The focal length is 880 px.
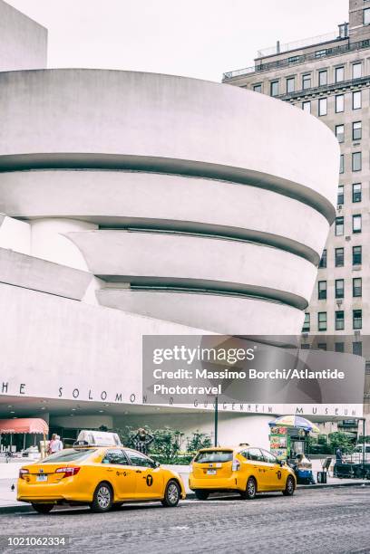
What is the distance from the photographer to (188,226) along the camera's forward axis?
159 feet

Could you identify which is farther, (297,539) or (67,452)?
(67,452)

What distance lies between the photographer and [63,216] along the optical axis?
4625 centimetres

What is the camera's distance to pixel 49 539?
513 inches

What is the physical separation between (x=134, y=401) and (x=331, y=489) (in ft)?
50.0

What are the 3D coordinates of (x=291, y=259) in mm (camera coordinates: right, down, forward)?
(6464, -1073, 53656)

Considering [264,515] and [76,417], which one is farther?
[76,417]

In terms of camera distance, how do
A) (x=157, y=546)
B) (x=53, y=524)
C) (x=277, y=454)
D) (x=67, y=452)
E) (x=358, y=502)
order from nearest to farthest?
1. (x=157, y=546)
2. (x=53, y=524)
3. (x=67, y=452)
4. (x=358, y=502)
5. (x=277, y=454)

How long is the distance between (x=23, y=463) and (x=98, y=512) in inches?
626

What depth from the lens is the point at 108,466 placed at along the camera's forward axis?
18.6 meters

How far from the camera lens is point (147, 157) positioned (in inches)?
1802

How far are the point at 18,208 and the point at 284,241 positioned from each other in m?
16.1

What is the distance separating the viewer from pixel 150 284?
159 feet

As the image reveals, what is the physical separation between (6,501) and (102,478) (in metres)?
3.59

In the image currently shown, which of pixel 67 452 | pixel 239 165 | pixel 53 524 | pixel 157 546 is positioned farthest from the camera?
pixel 239 165

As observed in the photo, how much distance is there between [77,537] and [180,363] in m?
34.3

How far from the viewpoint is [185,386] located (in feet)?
157

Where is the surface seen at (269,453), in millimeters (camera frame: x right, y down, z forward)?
(2434, 5089, 25391)

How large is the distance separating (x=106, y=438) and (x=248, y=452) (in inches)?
474

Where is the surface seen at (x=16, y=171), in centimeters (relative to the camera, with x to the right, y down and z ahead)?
(-878, -551, 4616)

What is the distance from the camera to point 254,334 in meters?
52.4

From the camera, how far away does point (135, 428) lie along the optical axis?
51594 millimetres
